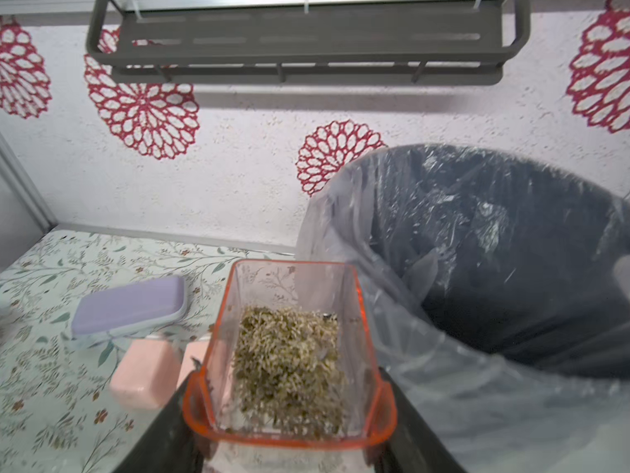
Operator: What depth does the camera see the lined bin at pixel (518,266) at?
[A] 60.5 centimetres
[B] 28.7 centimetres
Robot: B
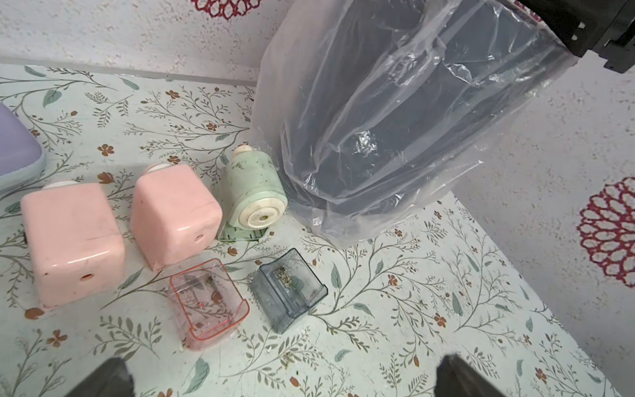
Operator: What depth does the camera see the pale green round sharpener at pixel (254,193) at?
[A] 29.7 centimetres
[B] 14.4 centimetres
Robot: A
